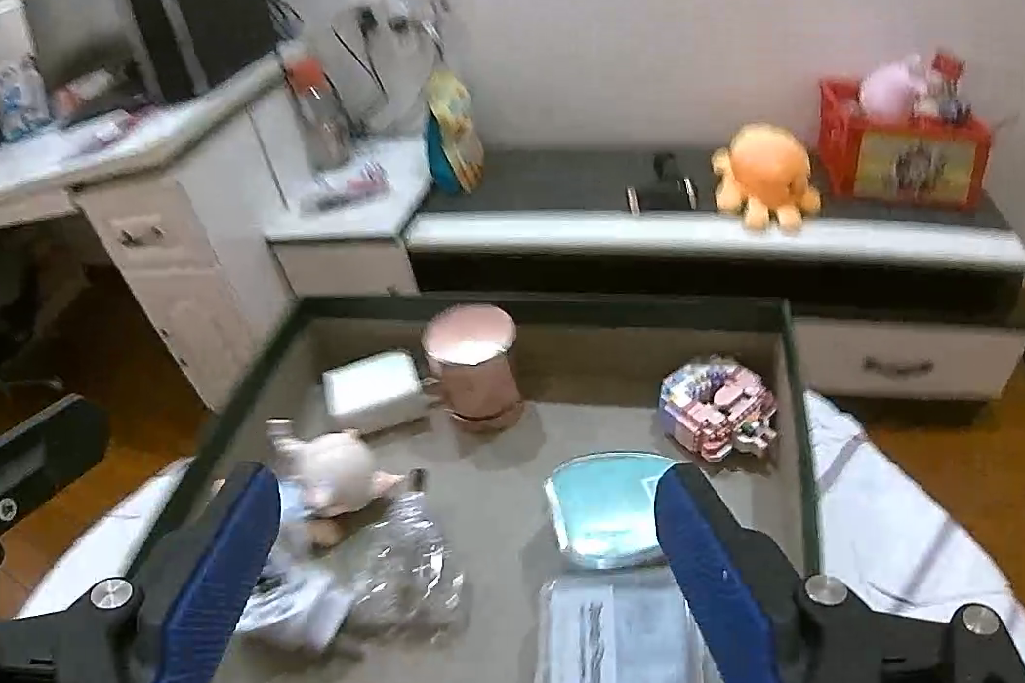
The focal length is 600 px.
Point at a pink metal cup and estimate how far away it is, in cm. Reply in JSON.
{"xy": [472, 362], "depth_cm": 28.9}
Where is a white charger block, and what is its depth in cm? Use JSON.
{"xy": [374, 393], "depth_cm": 32.3}
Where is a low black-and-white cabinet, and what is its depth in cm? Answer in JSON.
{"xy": [719, 231], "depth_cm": 91.3}
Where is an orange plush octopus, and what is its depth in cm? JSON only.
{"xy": [764, 174], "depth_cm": 87.3}
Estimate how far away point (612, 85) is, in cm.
114.2
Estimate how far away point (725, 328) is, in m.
0.285
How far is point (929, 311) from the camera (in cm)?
82.6
